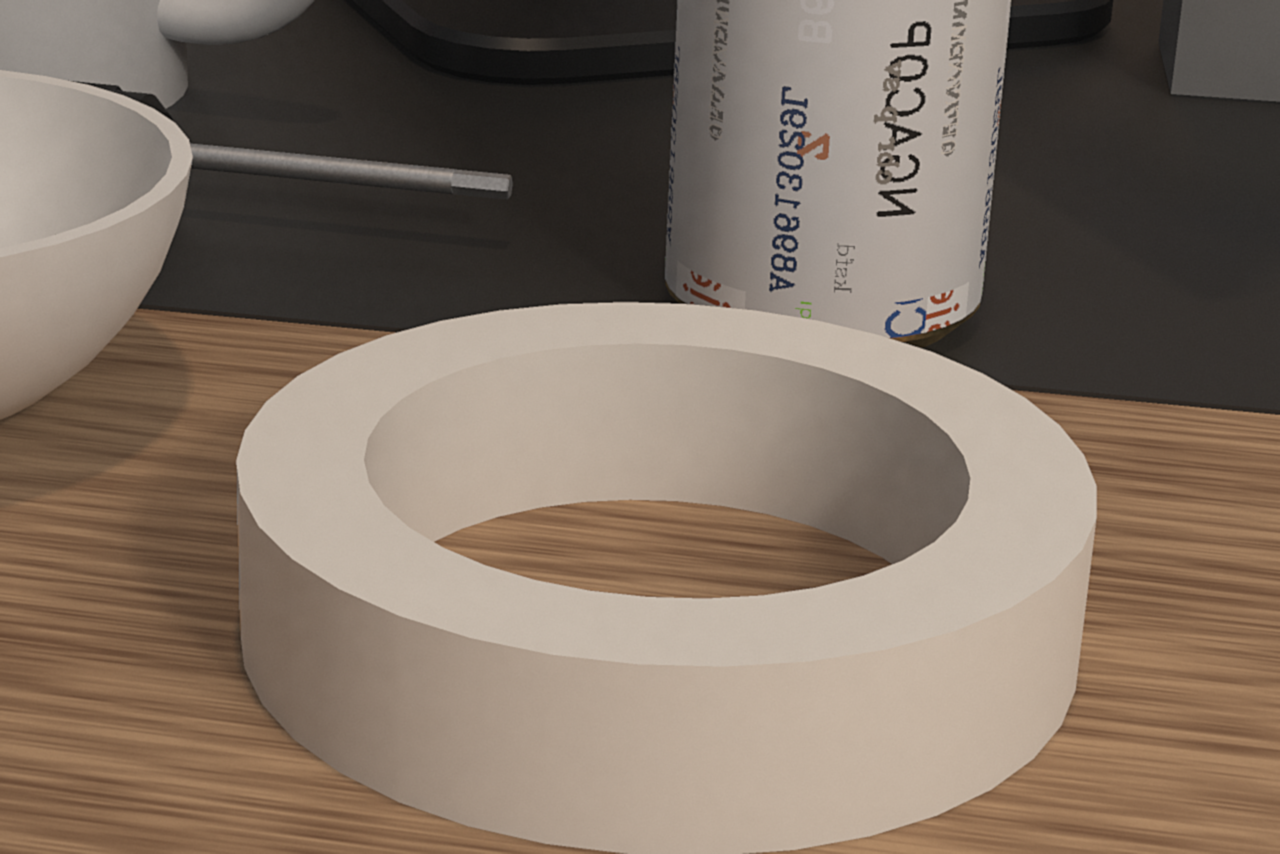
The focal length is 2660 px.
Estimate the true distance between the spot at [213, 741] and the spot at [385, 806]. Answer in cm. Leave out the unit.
2.5

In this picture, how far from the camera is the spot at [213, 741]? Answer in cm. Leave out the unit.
31.4

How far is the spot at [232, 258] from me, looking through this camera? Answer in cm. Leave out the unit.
45.9

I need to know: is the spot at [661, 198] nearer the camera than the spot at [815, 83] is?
no

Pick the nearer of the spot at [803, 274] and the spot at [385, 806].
spot at [385, 806]

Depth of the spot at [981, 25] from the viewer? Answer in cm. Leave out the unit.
41.1

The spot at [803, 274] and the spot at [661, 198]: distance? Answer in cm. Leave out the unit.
8.4

